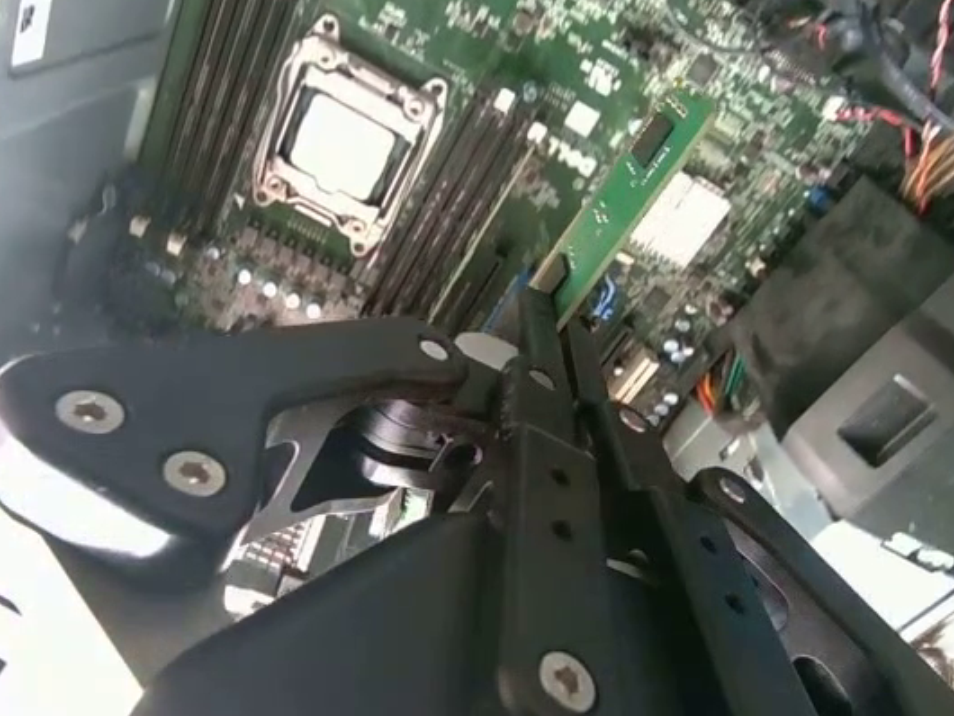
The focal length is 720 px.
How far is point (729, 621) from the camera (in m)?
0.08
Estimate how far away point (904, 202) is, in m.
0.29
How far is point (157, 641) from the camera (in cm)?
6.9
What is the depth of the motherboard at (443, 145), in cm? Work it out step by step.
Real size ≈ 32.4 cm
Opposite edges: (159, 86), (798, 220)
Apparent size = sqrt((798 - 159)^2 + (220 - 86)^2) = 653 px
Distance from the camera = focal length * real size / apparent size = 720 * 32.4 / 653 = 35.7 cm
